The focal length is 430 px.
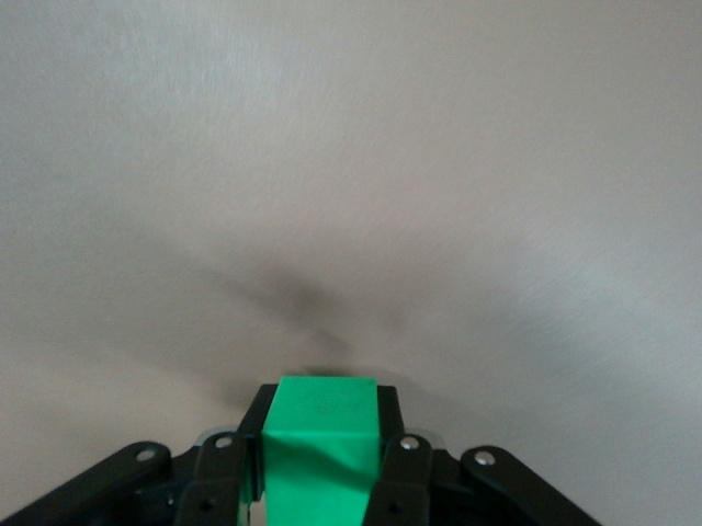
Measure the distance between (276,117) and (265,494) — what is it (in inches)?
4.76

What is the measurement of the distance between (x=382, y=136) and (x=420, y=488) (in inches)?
4.23

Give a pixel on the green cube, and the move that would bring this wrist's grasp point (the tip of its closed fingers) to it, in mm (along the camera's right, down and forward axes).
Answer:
(323,445), offset (1, -9, -39)

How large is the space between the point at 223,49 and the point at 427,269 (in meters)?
0.10

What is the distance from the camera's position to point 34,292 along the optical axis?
15.8 cm

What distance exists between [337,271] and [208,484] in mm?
83

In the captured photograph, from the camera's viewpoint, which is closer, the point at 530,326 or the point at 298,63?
the point at 298,63

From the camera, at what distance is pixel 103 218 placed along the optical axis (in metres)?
0.15

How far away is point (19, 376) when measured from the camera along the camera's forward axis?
0.17 metres

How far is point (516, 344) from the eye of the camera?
0.16 meters

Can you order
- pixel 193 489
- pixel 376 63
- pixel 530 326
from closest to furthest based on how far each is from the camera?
pixel 193 489
pixel 376 63
pixel 530 326

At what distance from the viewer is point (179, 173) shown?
149 millimetres

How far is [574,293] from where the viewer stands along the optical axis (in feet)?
0.52

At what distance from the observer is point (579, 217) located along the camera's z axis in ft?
0.50

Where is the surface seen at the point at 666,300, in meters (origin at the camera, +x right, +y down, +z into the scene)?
(0.118, 0.013, 0.159)

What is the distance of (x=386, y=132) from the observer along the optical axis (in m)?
0.14

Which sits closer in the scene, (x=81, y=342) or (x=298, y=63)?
(x=298, y=63)

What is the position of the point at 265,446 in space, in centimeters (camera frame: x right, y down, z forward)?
(-2.6, 5.2, 12.3)
